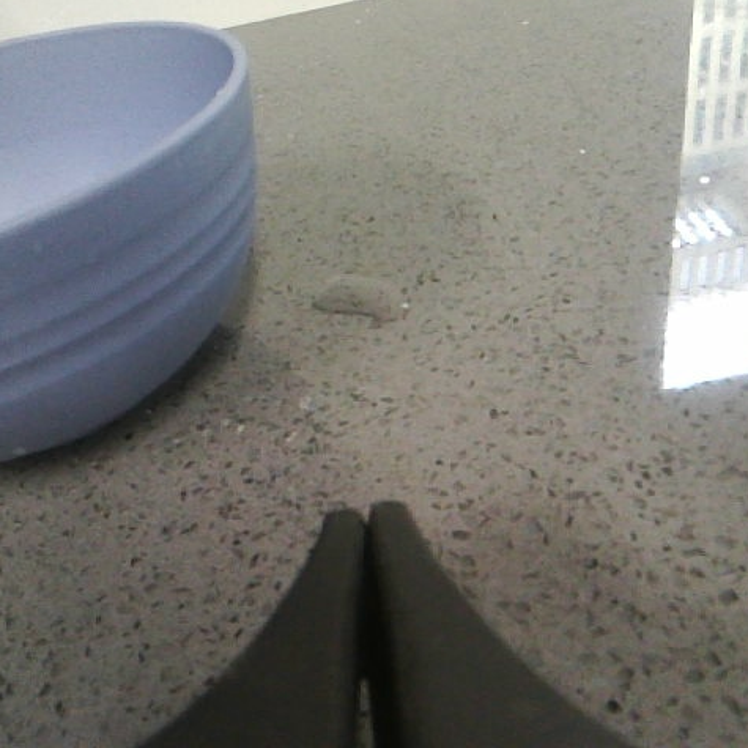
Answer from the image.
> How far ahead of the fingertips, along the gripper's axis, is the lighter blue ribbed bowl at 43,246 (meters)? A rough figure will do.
0.03 m in the pointing direction.
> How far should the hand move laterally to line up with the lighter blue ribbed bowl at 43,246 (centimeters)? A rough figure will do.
Around 6 cm to the left.
